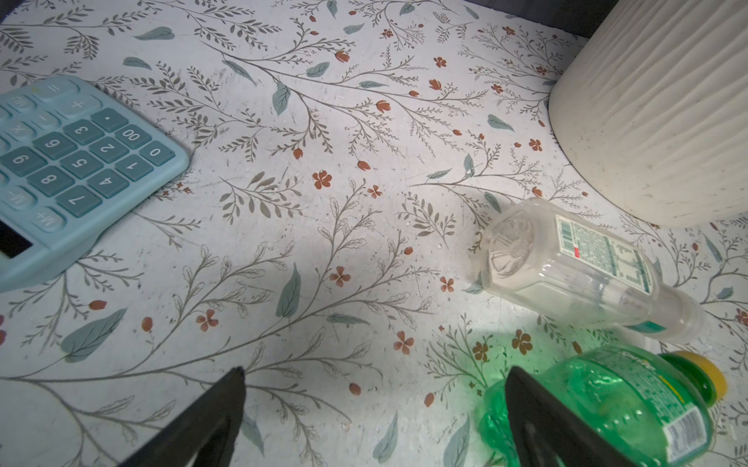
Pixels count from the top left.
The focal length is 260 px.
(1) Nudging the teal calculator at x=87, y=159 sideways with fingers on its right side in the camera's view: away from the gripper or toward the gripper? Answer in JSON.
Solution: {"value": "away from the gripper"}
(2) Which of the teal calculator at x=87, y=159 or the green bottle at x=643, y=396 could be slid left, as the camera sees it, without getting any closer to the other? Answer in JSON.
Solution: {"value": "the teal calculator"}
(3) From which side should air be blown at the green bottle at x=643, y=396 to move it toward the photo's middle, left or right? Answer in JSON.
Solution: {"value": "right"}
